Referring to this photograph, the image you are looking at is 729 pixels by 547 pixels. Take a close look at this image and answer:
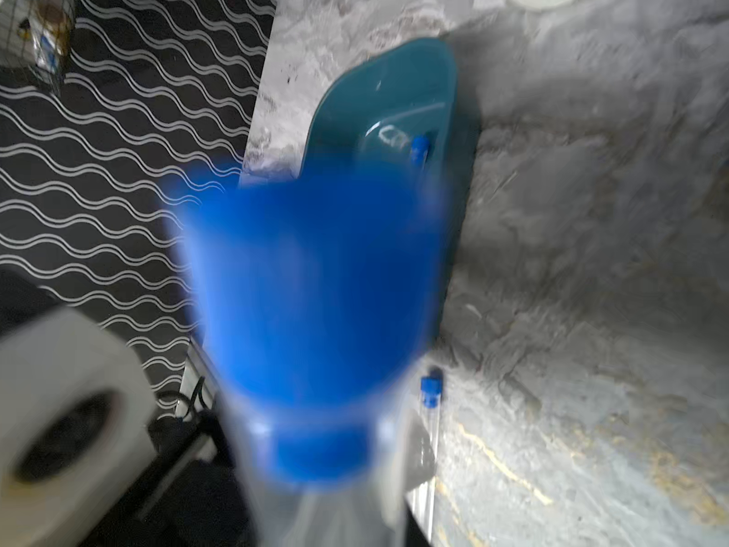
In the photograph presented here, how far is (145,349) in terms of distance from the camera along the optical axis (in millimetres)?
591

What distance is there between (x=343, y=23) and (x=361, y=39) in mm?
60

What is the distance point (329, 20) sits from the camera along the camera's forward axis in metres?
0.436

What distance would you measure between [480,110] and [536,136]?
0.053 metres

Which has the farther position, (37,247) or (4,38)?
(37,247)

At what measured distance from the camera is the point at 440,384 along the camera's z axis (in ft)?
0.801

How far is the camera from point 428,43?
217mm

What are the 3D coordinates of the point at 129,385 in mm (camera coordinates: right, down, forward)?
(-55, 25, 68)

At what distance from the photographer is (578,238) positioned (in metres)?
0.201

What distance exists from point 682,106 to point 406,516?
0.235 m

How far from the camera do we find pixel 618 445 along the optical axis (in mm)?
177

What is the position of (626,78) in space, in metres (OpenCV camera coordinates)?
(0.155, -0.109, 0.195)

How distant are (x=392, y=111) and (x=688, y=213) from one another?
22.8 cm

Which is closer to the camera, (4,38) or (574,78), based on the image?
(574,78)

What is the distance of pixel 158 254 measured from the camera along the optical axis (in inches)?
22.49

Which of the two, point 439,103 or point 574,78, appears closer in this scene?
point 574,78

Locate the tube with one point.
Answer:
(317, 308)

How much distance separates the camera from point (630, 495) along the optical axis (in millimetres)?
172
